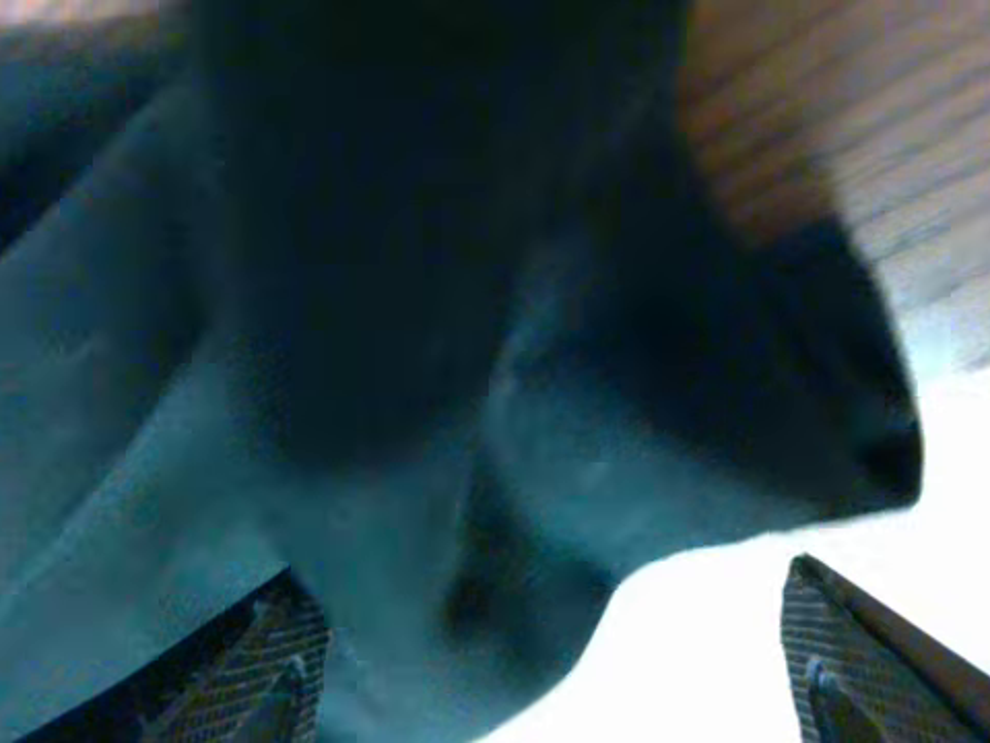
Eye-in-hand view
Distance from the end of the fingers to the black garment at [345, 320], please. 0.053 m
